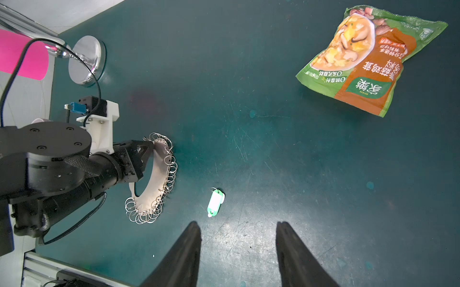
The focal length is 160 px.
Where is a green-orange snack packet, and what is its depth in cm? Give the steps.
Pixel: (353, 72)
Opposite edges: (337, 27), (401, 72)
Size in pixels = sqrt((401 - 337)^2 + (72 - 27)^2) = 78 px
Actual size: about 11.6 cm
Depth = focal length * actual size / size in pixels = 160 * 11.6 / 78 = 23.8 cm
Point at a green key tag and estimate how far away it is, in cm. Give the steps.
Pixel: (218, 196)
Opposite edges: (212, 216), (219, 190)
Size in pixels = sqrt((219 - 212)^2 + (216 - 190)^2) = 27 px
Actual size: about 5.0 cm
Depth = focal length * actual size / size in pixels = 160 * 5.0 / 27 = 29.6 cm
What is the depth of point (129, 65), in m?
0.46
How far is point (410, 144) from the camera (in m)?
0.23
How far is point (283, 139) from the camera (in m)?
0.29
